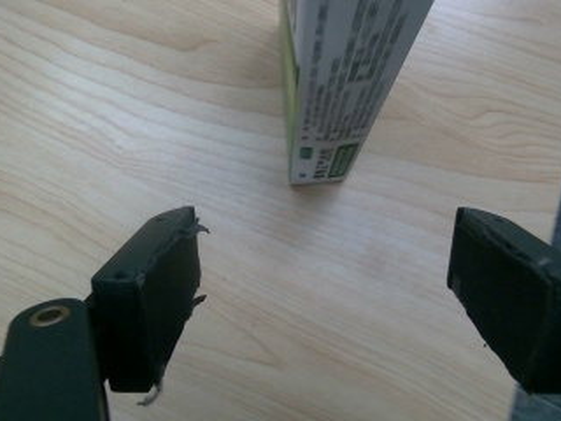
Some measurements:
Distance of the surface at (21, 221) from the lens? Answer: 17.3 cm
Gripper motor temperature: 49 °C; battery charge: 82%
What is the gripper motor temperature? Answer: The gripper motor temperature is 49 °C.
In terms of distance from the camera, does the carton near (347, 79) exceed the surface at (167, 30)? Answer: Nope
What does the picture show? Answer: A gripper's two dark, worn jaws are open over a light wood-grain surface, with a printed box standing just ahead of them.
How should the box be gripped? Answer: Close the jaws gently on its opposite sides so it isn't crushed or tipped over.
